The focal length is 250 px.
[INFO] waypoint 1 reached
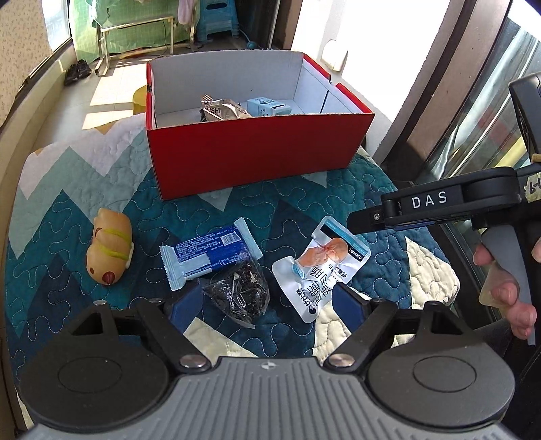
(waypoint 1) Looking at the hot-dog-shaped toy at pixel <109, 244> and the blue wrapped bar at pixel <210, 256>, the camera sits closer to the hot-dog-shaped toy.
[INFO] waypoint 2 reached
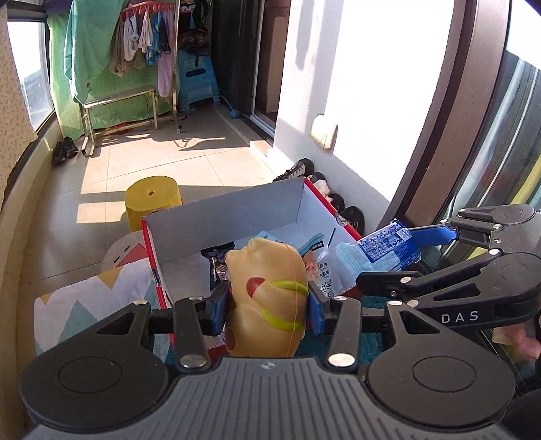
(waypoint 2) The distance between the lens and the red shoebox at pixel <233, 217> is 40.2cm.
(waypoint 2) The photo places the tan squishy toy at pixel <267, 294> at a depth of 11.2cm.
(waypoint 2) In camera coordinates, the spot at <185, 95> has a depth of 165.8cm.
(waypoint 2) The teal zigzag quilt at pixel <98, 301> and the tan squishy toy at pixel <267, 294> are 35.3cm apart.
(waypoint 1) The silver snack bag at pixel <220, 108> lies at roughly 26.8cm from the camera.
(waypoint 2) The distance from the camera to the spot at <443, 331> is 6.5cm.
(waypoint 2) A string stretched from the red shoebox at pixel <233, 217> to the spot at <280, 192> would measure 8.5cm.
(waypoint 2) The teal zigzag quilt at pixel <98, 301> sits 32.8cm from the camera.
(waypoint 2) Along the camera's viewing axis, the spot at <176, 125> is 160.8cm out.
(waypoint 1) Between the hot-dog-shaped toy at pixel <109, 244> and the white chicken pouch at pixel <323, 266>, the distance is 21.0cm.
